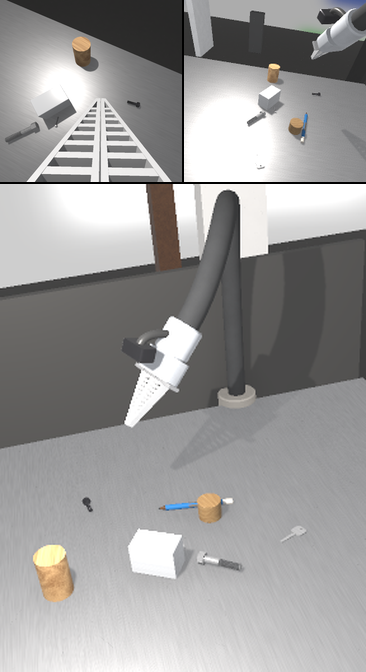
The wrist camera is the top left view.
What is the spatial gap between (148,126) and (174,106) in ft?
0.365

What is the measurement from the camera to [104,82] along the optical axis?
1.162 ft

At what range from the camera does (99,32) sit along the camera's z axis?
1.482 m

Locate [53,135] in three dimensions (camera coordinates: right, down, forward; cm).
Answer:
(-9.5, 11.5, 30.2)

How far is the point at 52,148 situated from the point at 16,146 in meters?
0.086

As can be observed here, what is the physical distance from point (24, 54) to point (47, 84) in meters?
0.136

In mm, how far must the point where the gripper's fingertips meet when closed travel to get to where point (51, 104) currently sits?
188

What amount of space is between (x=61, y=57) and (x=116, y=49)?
0.634 ft

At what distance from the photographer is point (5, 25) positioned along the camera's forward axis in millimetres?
427

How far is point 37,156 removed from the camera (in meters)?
0.286

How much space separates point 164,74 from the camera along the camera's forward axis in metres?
0.368

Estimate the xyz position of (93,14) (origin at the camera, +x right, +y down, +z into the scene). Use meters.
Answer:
(0.039, -1.084, 1.595)

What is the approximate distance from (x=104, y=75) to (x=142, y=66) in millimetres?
140

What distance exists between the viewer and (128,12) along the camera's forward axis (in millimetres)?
1628

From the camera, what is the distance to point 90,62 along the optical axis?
0.379m

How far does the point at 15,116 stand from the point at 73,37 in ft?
1.018

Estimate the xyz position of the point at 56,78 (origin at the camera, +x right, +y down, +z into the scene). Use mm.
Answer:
(-106, -38, 358)

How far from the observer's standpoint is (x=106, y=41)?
1435 millimetres

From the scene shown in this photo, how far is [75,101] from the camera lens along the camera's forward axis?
333 millimetres
